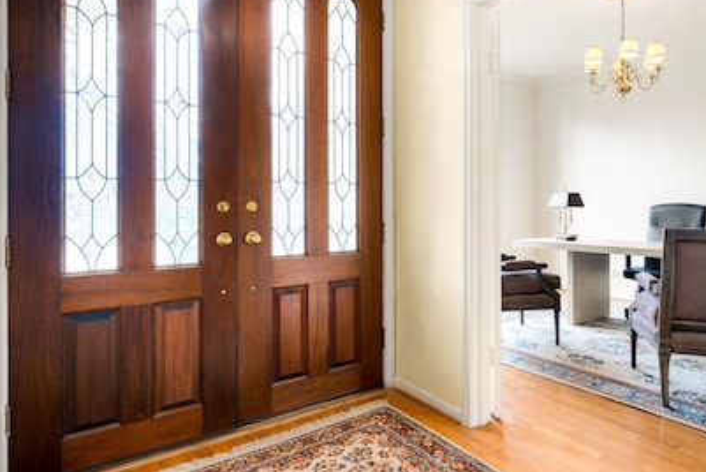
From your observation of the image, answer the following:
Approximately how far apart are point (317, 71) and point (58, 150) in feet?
4.19

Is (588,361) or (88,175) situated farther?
(588,361)

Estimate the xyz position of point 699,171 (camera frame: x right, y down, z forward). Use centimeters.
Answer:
(374, -69, 476)

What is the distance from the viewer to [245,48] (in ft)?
8.20

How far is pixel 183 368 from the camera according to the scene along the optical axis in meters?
2.44

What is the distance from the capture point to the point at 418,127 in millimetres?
2810

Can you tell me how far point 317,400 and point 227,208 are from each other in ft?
3.85

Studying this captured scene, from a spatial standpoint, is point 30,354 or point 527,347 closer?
point 30,354

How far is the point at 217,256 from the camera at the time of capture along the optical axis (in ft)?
8.13

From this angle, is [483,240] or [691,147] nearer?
[483,240]

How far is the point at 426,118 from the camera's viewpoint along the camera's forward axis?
2.74 m

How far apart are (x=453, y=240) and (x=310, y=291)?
84cm

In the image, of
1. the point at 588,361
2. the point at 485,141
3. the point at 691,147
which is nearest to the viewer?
the point at 485,141

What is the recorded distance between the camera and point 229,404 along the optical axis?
8.36ft

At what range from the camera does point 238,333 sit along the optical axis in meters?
2.55

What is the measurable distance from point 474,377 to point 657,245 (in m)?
1.97

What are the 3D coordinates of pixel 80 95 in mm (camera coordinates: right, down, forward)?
(-1125, -596, 2192)

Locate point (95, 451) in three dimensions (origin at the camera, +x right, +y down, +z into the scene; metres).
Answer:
(-1.06, 0.91, 2.27)

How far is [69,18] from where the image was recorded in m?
2.16

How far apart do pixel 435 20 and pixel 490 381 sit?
200cm

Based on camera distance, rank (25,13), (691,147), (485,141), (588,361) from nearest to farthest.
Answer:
(25,13), (485,141), (588,361), (691,147)

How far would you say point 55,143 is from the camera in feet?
7.02

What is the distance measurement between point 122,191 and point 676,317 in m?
2.86
